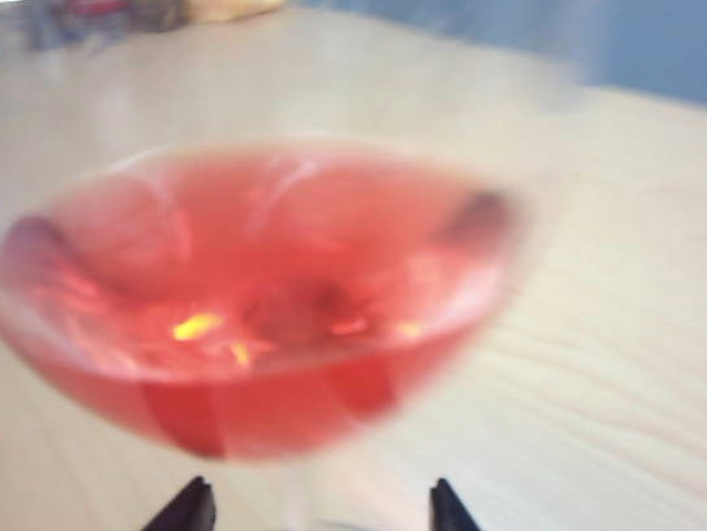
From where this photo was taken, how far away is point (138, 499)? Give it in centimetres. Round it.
20 cm
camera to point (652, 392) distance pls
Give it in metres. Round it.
0.23 m
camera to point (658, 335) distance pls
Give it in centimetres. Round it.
26 cm
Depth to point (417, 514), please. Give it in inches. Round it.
8 in
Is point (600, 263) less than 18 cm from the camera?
nope
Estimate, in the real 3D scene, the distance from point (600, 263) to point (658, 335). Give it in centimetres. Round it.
6 cm
